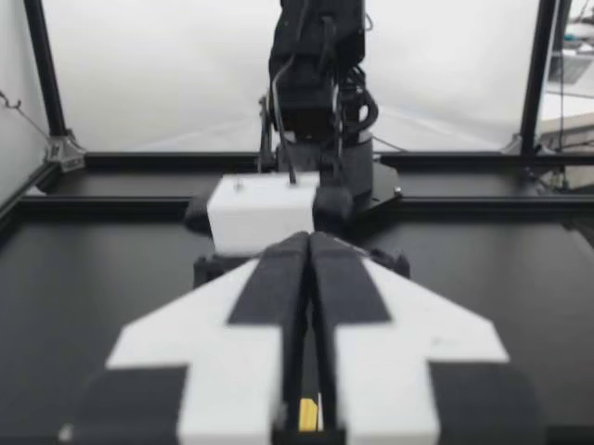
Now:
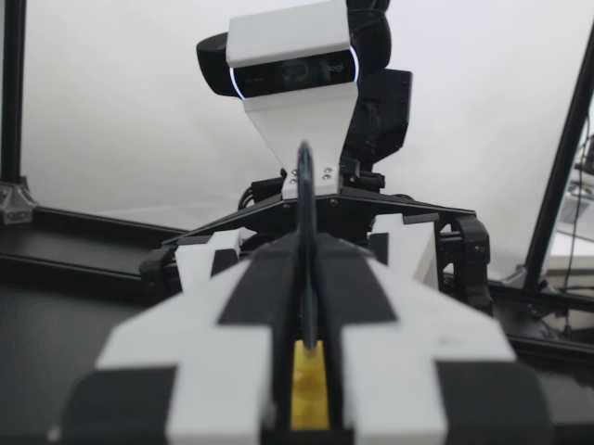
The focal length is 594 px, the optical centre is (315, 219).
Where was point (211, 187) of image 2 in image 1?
[230, 109]
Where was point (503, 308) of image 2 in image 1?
[503, 174]
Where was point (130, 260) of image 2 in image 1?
[170, 185]
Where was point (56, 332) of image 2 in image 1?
[129, 252]
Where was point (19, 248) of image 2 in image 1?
[78, 190]
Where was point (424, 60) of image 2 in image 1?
out of view
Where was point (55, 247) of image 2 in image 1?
[109, 185]
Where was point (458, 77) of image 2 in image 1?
out of view
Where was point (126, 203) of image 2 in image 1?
[159, 136]
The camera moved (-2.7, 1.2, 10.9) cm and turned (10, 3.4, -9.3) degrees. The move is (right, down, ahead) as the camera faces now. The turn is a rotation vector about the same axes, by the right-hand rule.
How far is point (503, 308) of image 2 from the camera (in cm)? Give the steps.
Match in image 1: (503, 174)
Lens distortion: small
Corrected for the turn = (503, 174) rotated by (-10, -3.4, 9.3) degrees = (462, 305)
Parallax in x = 462 - 503 = -41 px
Pixels from centre = 462 - 315 = 147 px
Depth = (focal length · move right - pixels from centre · move ahead) / parallax = (594 · (-2.7) - 147 · 10.9) / (-41) = (-1603.8 - 1602.3) / (-41) = -3206.1 / (-41) = 78.2 cm
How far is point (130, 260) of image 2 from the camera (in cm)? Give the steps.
Match in image 1: (170, 185)
Lens distortion: small
Corrected for the turn = (170, 185) rotated by (-10, -3.4, 9.3) degrees = (131, 262)
Parallax in y = 262 - 260 = 2 px, too small to triangulate
Estimated depth ≈ 72.9 cm
